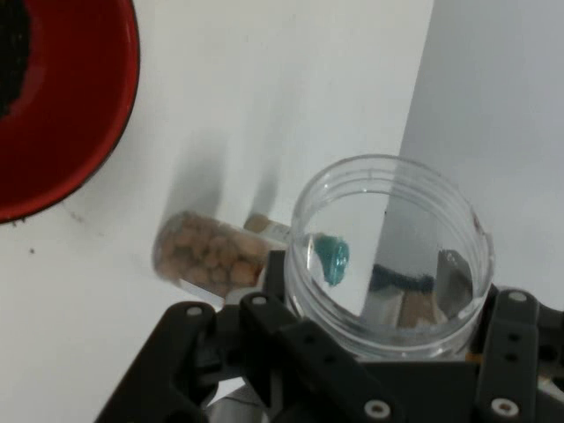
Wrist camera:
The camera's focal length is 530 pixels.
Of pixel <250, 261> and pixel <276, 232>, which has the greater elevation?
Pixel <250, 261>
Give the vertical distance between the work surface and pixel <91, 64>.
3.9 cm
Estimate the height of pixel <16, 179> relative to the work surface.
4.4 cm
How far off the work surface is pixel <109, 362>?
0.0 cm
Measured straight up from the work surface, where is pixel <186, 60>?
0.0 cm
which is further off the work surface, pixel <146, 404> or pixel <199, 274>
Pixel <146, 404>
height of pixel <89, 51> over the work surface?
3.8 cm
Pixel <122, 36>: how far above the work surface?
5.7 cm
